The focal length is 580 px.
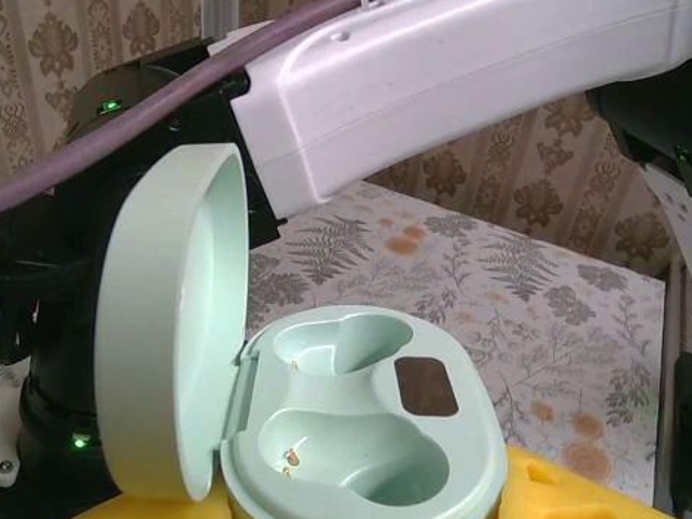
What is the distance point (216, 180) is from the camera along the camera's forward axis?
0.09 metres

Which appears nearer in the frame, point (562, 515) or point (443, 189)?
point (562, 515)

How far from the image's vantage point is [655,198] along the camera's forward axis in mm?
725

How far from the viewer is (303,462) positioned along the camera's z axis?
0.08m

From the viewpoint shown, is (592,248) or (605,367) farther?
(592,248)

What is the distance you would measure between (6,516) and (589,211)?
0.73 m

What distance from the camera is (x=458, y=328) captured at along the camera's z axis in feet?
1.91

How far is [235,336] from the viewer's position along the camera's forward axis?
0.323ft

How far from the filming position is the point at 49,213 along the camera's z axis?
0.693 ft

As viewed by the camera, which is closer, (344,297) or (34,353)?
(34,353)

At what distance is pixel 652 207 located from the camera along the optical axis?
0.73 meters

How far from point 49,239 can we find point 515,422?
1.315ft

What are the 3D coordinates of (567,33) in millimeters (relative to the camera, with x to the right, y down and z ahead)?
(80, -82, 208)

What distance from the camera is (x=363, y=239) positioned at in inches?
27.69

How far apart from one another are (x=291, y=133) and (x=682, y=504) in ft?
1.42

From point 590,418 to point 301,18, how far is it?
0.44m

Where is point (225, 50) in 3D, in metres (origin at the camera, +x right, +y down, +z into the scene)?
(-0.038, -0.066, 0.183)

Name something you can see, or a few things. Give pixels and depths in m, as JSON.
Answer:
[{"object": "open case", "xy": [362, 463], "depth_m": 0.081}]
